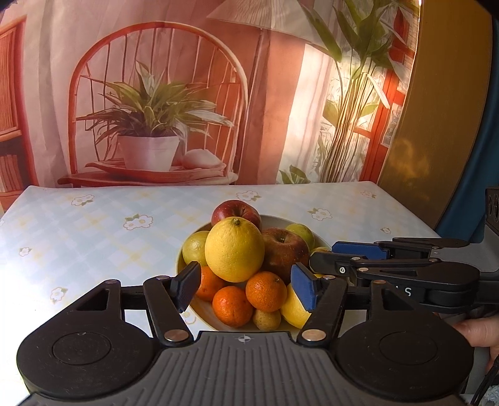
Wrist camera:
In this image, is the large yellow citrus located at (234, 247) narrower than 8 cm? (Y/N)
Y
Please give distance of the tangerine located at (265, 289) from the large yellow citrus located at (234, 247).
Around 4.5 cm
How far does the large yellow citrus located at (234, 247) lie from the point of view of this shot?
Around 19.2 cm
